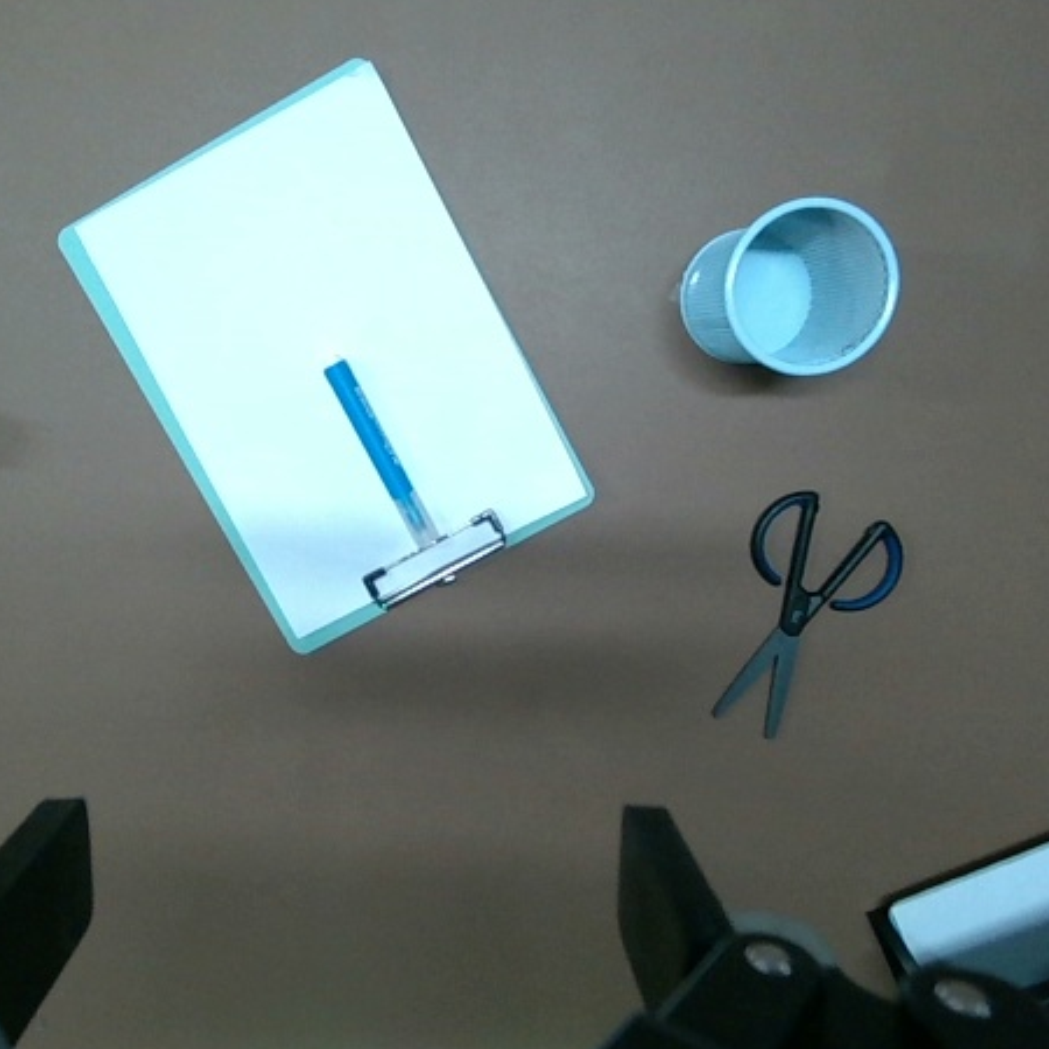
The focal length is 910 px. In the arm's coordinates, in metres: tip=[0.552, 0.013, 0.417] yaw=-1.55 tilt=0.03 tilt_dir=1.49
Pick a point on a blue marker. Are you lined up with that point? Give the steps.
Blue marker: pixel (348, 390)
Spot straight below the gripper: (419, 521)
Error right in the picture ≈ -0.043 m
Error up in the picture ≈ 0.083 m
Picture right, in the arm's axes = (cos(yaw), sin(yaw)) = (cos(-1.55), sin(-1.55)) = (0.021, -1.000)
Picture up, in the arm's axes = (-sin(yaw), cos(yaw)) = (1.000, 0.021)
Move = error right × picture right + error up × picture up = -0.043 × (0.021, -1.000) + 0.083 × (1.000, 0.021) = (0.082, 0.045) m
New position = tip + move = (0.552, 0.013) + (0.082, 0.045) = (0.634, 0.058) m
Length of the move = √(0.082² + 0.045²) = 0.094 m
Lined up (within 0.02 m)? 0.094 ≥ 0.02, so no
